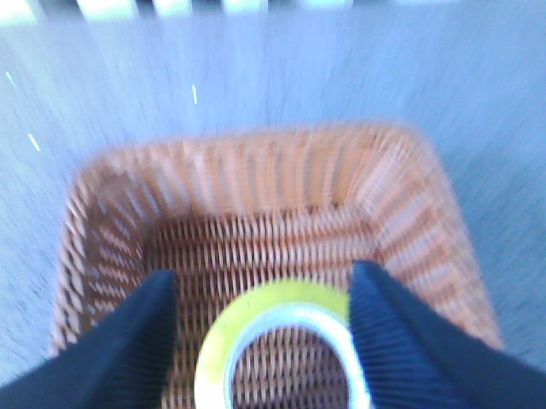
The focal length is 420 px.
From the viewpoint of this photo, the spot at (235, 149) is 29 centimeters away.
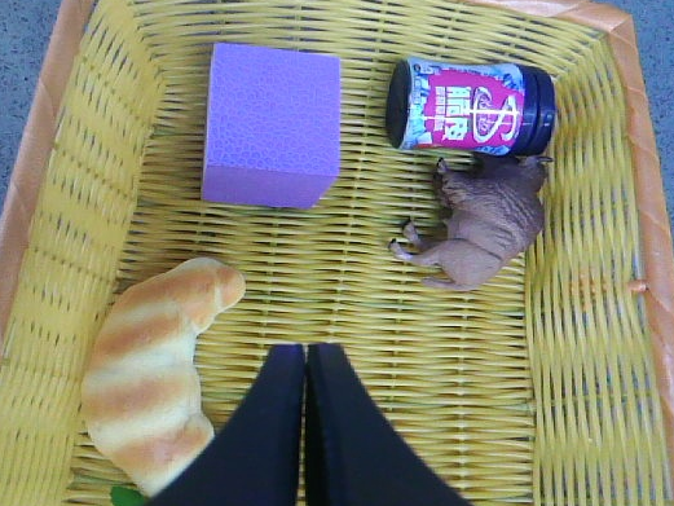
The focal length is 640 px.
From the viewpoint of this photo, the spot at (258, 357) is 31 centimeters away.
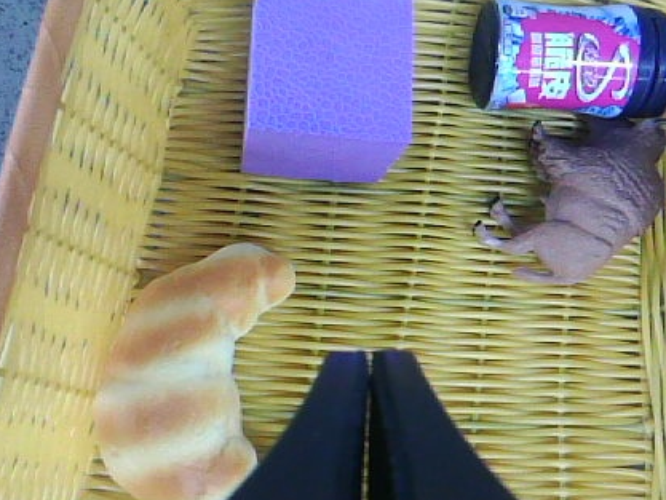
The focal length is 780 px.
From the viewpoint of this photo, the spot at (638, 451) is 32 centimeters away.
